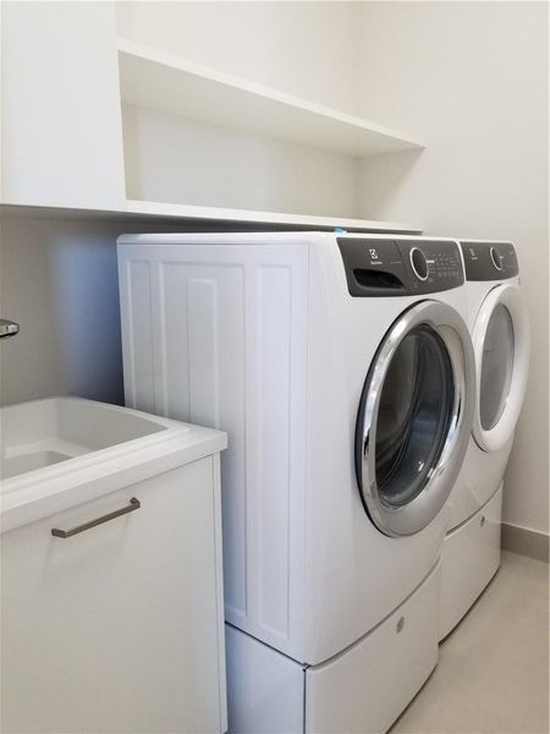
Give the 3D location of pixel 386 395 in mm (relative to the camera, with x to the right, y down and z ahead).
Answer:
(259, 67, 1262)

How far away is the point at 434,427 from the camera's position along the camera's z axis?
140cm

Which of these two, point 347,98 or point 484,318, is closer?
point 484,318

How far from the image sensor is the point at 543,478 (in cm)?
212

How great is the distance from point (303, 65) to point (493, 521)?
188 cm

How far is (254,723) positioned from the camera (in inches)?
50.1

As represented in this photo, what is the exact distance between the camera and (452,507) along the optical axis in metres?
1.61

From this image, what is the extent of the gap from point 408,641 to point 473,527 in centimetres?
52

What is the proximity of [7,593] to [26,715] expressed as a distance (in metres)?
0.21

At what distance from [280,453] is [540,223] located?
4.87ft

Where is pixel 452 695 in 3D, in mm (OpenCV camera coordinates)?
(495, 914, 1516)

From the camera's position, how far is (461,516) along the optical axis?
169 centimetres

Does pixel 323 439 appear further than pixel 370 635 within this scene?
No

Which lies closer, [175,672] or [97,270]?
[175,672]

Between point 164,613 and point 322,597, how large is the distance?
0.31 meters

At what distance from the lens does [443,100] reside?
217cm

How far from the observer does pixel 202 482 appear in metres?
1.10

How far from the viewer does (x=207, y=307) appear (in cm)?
119

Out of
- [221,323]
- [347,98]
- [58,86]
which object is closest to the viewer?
[58,86]

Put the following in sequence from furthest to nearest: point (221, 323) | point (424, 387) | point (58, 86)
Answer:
point (424, 387)
point (221, 323)
point (58, 86)

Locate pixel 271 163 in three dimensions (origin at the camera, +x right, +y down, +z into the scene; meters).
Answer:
(-0.01, -0.77, 2.05)

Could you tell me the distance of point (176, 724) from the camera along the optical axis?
1.14m

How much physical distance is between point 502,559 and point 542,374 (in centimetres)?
75
